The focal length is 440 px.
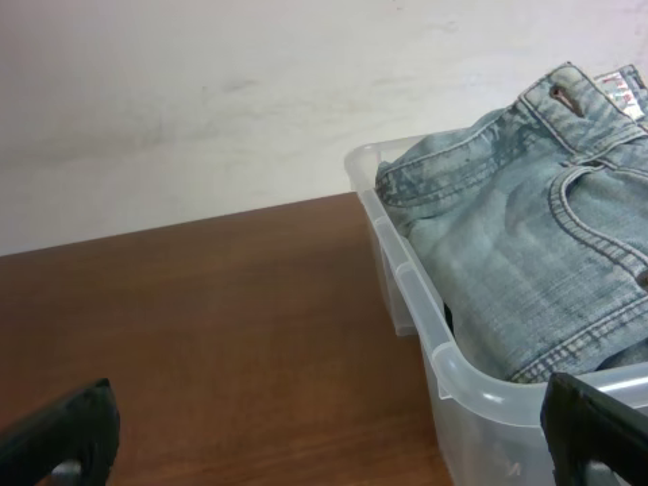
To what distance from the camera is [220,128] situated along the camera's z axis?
0.58 m

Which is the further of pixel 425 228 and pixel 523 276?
pixel 425 228

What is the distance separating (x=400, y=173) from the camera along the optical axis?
1.102 ft

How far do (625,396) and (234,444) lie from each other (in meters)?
0.24

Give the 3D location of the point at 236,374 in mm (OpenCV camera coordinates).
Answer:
(-70, 106, 354)

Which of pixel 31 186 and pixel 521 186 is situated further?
pixel 31 186

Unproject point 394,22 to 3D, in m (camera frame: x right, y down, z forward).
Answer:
(0.088, -0.273, 0.537)

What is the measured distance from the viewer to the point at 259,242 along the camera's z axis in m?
0.55

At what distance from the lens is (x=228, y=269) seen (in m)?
0.50

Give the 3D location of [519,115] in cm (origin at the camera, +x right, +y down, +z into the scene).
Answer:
(14.1, -9.2, 31.1)

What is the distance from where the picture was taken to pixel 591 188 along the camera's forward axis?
24.6cm

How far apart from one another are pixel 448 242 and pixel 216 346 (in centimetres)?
22.6

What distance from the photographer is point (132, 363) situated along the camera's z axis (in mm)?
385

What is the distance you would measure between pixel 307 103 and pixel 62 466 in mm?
543

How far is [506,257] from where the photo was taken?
0.765 ft

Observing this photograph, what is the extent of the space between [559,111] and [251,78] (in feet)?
1.25

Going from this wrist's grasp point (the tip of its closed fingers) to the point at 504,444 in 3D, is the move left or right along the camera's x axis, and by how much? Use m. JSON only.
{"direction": "right", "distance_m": 0.066}

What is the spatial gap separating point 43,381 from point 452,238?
36.6 centimetres

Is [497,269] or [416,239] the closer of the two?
[497,269]

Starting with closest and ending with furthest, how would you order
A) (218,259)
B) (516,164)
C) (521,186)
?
(521,186) → (516,164) → (218,259)

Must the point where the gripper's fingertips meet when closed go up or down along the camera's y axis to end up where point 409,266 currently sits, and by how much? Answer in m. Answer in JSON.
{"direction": "up", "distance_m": 0.023}

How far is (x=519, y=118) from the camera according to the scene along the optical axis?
0.31 m

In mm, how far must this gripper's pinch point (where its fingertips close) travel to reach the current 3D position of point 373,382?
242

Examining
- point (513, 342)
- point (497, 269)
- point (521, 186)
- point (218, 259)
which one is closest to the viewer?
point (513, 342)

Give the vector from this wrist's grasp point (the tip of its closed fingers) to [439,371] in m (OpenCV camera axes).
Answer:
(0.040, 0.012, 0.058)

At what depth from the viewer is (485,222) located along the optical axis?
271 mm
